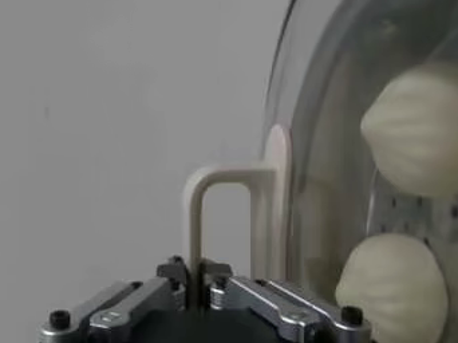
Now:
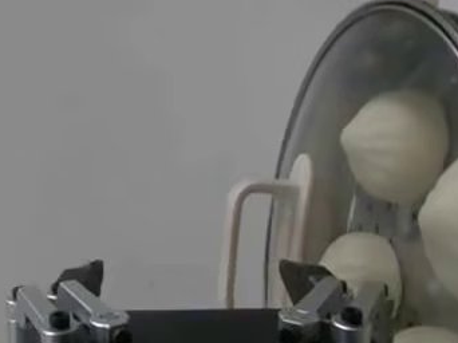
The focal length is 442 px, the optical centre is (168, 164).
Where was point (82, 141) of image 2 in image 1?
[63, 148]
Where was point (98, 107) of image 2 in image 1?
[78, 110]
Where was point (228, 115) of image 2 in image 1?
[220, 110]
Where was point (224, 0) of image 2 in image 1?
out of view
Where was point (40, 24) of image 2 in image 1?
[9, 24]
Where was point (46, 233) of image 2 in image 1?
[29, 253]
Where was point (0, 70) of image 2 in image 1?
out of view
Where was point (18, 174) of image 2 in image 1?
out of view
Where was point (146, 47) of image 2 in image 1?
[127, 42]
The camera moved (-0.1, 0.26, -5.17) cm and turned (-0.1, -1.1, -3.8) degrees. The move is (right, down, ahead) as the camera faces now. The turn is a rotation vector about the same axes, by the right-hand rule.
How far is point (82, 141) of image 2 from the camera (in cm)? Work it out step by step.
Match in image 1: (63, 148)
Lens distortion: small
With the camera's turn undone = (63, 148) rotated by (0.1, 1.1, 3.8) degrees = (73, 141)
Shift in x = 73 - 82 = -9 px, too small to triangulate
Depth by eye ≈ 59.7 cm
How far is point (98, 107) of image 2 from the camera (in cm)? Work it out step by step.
Match in image 1: (78, 110)
Lens distortion: small
With the camera's turn undone = (78, 110) rotated by (0.1, 1.1, 3.8) degrees = (91, 104)
Shift in x = 91 - 98 = -7 px, too small to triangulate
Depth by eye ≈ 60.5 cm
